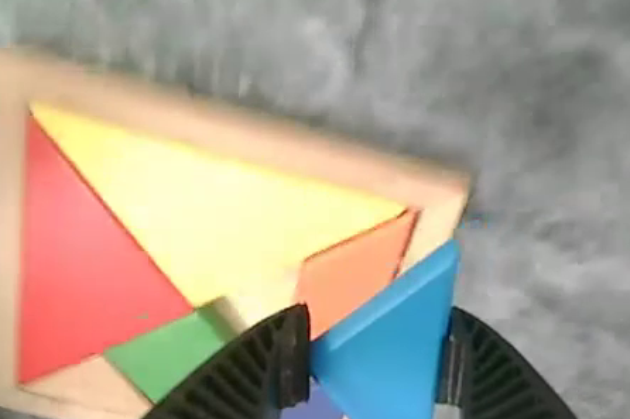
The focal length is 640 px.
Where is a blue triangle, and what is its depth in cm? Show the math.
Location: (376, 363)
Edges: (312, 346), (438, 366)
Size in the image = √((438 − 312)² + (366 − 346)²) = 128 px
Physical size ≈ 2.5 cm
Depth = focal length × physical size ÷ size in the image = 640 × 2.5 ÷ 128 = 12.5 cm
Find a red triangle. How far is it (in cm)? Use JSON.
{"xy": [96, 292], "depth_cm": 18.9}
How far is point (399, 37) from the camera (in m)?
0.158
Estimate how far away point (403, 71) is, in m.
0.162
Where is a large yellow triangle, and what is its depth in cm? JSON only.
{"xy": [222, 225], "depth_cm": 17.9}
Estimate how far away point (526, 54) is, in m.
0.159
